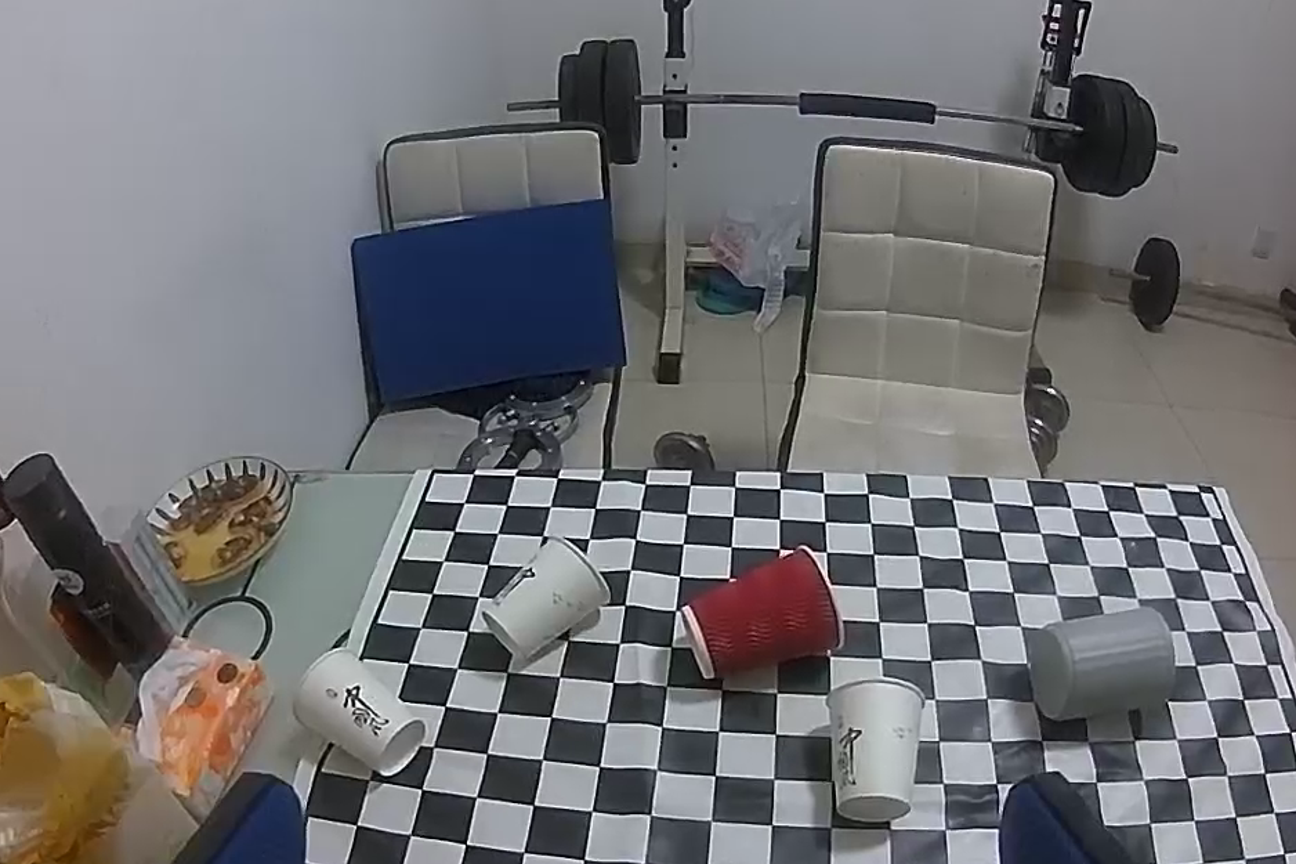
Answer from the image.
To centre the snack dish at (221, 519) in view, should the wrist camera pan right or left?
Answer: left
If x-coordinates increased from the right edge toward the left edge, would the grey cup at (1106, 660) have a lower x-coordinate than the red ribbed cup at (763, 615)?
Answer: yes
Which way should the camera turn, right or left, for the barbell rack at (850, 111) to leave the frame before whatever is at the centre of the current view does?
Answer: left
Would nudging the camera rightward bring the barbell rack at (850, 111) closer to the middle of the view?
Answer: yes
